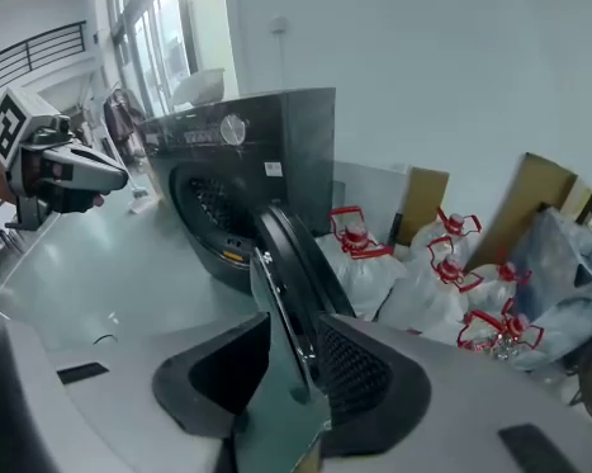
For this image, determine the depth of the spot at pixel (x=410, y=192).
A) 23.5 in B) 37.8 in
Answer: B
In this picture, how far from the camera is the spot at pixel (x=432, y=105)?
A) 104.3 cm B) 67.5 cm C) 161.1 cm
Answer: B
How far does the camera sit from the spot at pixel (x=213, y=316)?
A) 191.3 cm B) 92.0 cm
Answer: B
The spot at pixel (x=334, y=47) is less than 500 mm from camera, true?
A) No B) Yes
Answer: A
